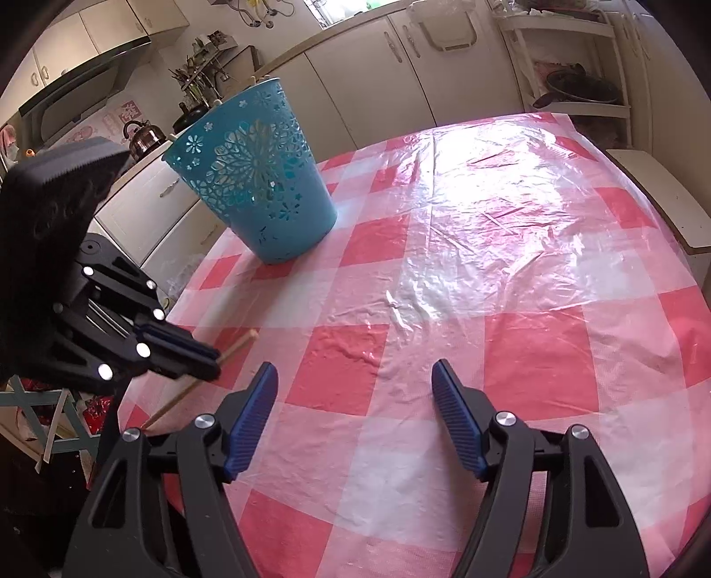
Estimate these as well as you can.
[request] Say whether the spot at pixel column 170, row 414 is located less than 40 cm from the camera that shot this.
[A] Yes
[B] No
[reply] A
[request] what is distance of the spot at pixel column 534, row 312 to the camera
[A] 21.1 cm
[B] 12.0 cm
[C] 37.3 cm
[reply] B
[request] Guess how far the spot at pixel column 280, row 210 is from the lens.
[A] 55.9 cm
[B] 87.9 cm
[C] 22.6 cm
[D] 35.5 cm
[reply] C
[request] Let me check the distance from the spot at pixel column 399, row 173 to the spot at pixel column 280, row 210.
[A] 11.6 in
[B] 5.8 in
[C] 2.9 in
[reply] B
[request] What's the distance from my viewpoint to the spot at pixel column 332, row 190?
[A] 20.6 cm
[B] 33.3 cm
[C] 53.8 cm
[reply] B
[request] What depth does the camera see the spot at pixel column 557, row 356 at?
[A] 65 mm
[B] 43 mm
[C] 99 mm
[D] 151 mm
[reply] C
